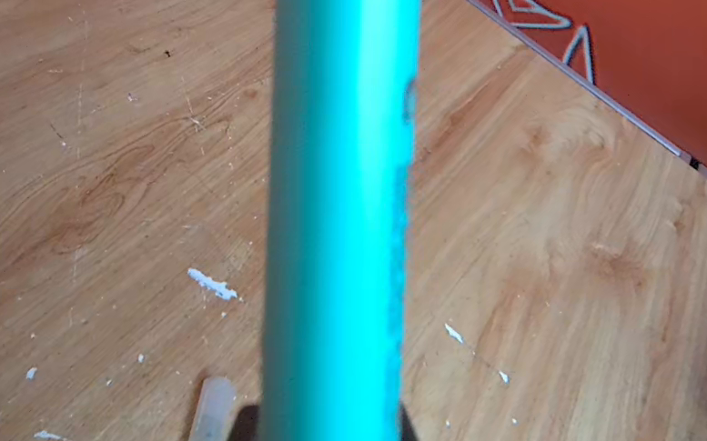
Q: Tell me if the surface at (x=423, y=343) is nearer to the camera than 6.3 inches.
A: nope
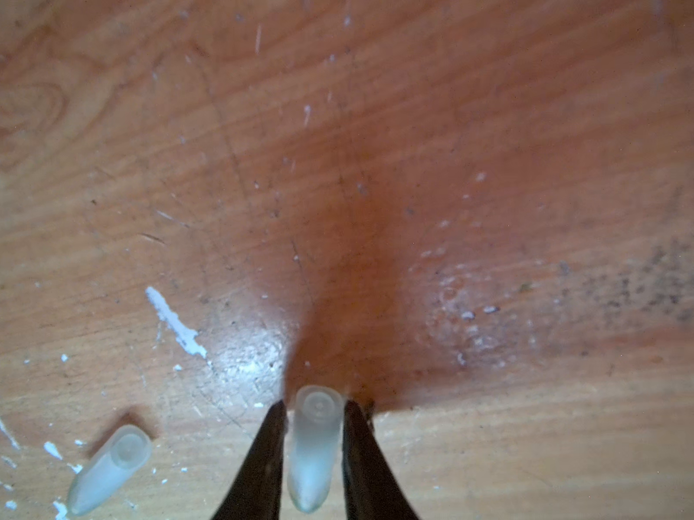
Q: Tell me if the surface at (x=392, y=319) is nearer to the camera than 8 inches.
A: yep
